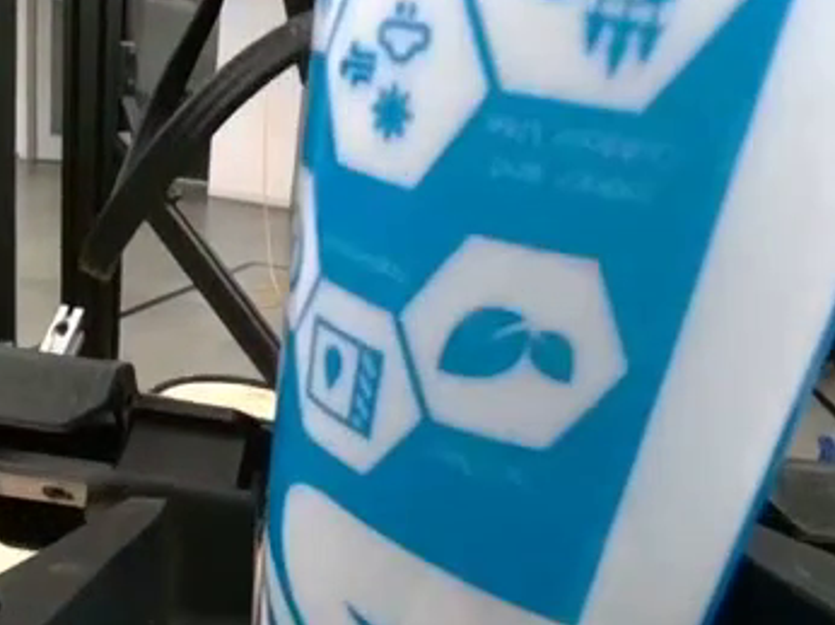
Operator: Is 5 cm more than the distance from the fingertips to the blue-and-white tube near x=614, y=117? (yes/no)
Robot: No.
